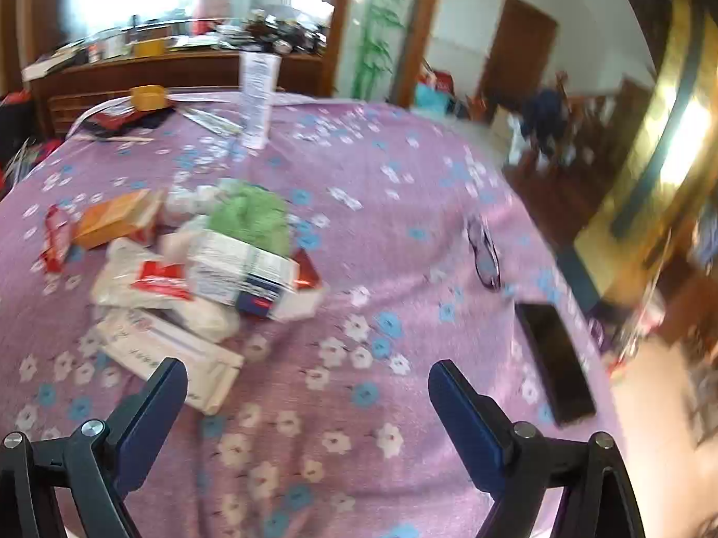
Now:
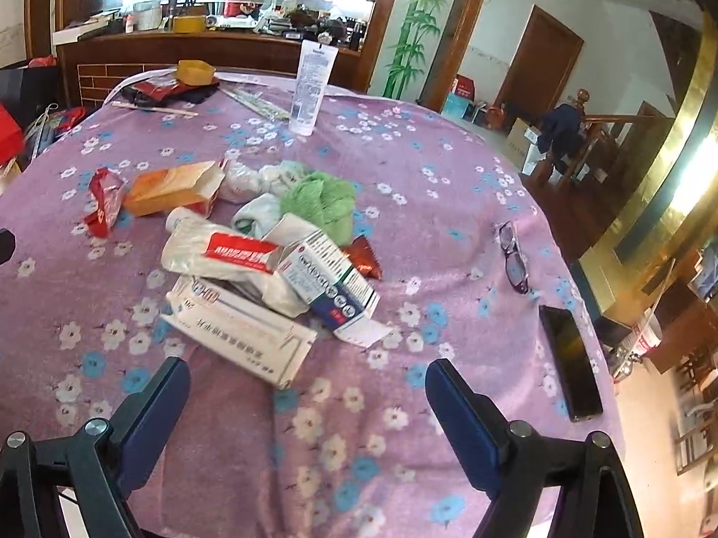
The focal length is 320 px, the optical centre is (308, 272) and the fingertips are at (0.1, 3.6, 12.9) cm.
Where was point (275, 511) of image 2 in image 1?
[203, 537]
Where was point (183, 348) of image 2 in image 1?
[119, 377]
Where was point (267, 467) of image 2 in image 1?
[194, 493]
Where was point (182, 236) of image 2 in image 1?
[118, 267]
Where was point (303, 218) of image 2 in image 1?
[231, 237]
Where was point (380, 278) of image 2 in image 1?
[321, 292]
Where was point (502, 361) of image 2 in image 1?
[470, 368]
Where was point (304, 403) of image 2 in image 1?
[231, 429]
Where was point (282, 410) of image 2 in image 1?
[210, 436]
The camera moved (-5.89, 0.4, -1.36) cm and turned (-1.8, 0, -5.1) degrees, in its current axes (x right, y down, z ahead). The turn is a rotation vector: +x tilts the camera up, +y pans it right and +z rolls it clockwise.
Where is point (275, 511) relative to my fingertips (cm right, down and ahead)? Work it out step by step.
In image 1: (203, 537)
Lens distortion: too large to triangulate
Depth by eye ≈ 16.1 cm
Right of the camera ≈ -2.1 cm
Down from the camera ≈ 15.2 cm
Offset = (right, down, depth) − fingertips = (-2.1, 15.2, 16.1) − (0.1, 3.6, 12.9) = (-2.2, 11.6, 3.2) cm
If I closed now, would that point be between the fingertips? no
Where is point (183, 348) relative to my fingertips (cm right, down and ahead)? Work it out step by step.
In image 1: (119, 377)
Lens distortion: too large to triangulate
Depth by eye ≈ 22.2 cm
Right of the camera ≈ -9.3 cm
Down from the camera ≈ 5.7 cm
Offset = (right, down, depth) − fingertips = (-9.3, 5.7, 22.2) − (0.1, 3.6, 12.9) = (-9.4, 2.1, 9.3) cm
If I closed now, would that point be between the fingertips? no
